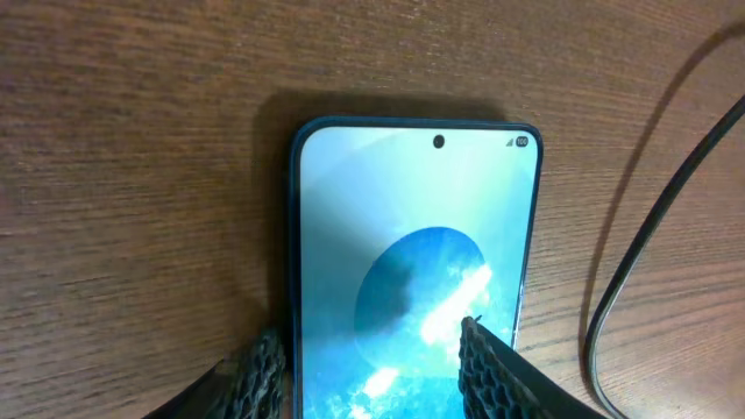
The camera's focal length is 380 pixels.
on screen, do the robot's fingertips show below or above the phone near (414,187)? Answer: below
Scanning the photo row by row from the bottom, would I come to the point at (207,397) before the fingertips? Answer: yes
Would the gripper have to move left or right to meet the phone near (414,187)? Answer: right
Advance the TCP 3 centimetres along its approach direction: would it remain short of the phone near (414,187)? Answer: no
